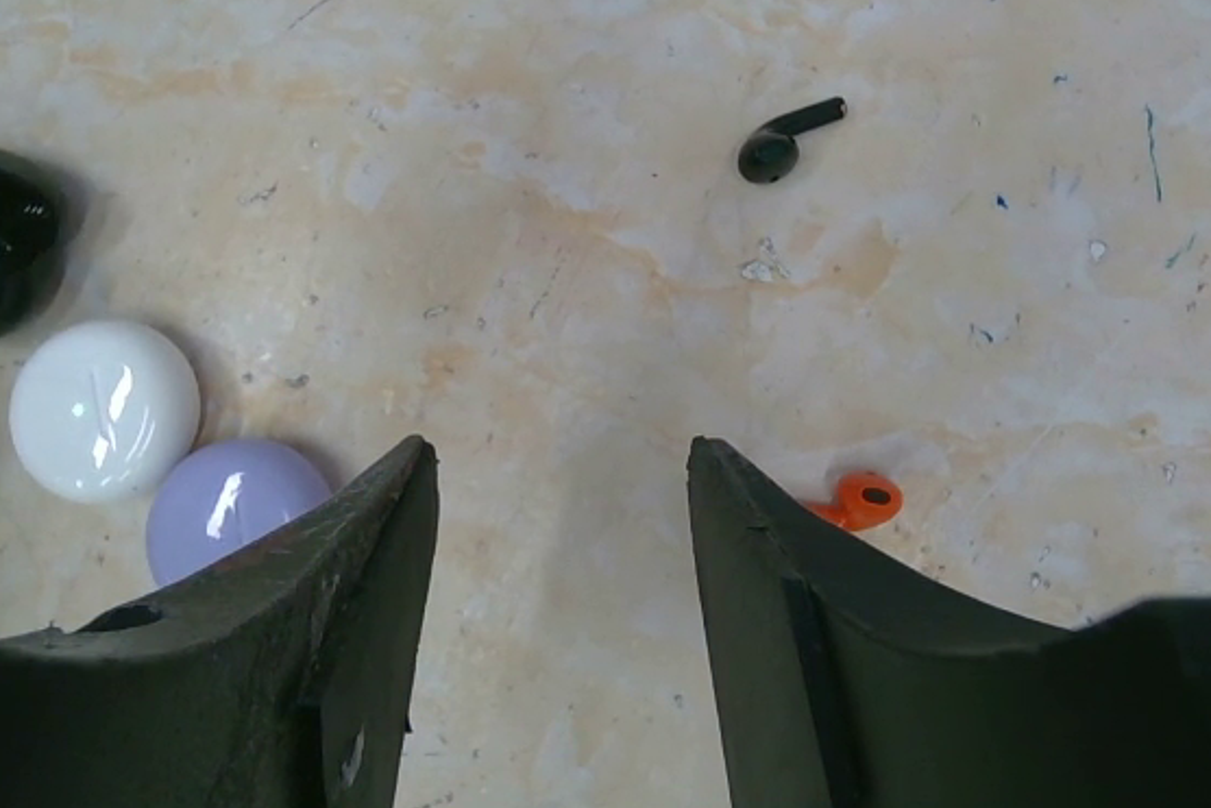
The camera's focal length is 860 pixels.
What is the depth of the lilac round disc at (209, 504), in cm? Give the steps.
Physical size ≈ 4.4 cm
Opposite edges: (146, 540), (300, 454)
Size in pixels = √((300 − 146)² + (540 − 454)²) = 176 px
Depth = focal length × physical size / size in pixels = 860 × 4.4 / 176 = 21.5 cm
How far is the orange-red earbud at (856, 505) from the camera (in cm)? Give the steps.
Physical size ≈ 1.2 cm
Opposite edges: (841, 482), (870, 526)
Size in pixels = √((870 − 841)² + (526 − 482)²) = 53 px
Depth = focal length × physical size / size in pixels = 860 × 1.2 / 53 = 19.5 cm
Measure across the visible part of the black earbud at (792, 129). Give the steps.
Physical size ≈ 2.9 cm
Opposite edges: (744, 178), (820, 103)
Size in pixels = √((820 − 744)² + (178 − 103)²) = 107 px
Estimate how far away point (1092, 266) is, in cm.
21.1
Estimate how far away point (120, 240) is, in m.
0.24
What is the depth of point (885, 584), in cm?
8.4
